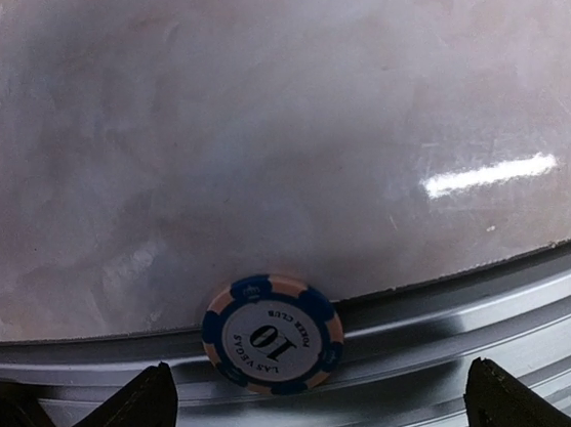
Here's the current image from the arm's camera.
<question>How far to the side of the end effector does the blue-and-cream chip at [274, 334] lie, in cm?</question>
<answer>1.3 centimeters left</answer>
<question>How far to the side of the end effector does the metal rail at [478, 321] lie?
1) 4.8 centimeters left 2) 4.8 centimeters right</question>
<answer>2</answer>
<question>How far ahead along the tool axis is the metal rail at [478, 321] from the TCP, in cm?</question>
<answer>1.1 centimeters</answer>
<question>What is the depth gap between the gripper fingertips and the blue-and-cream chip at [274, 334], along the approach direction only, in cm?</question>
<answer>0.8 centimeters</answer>
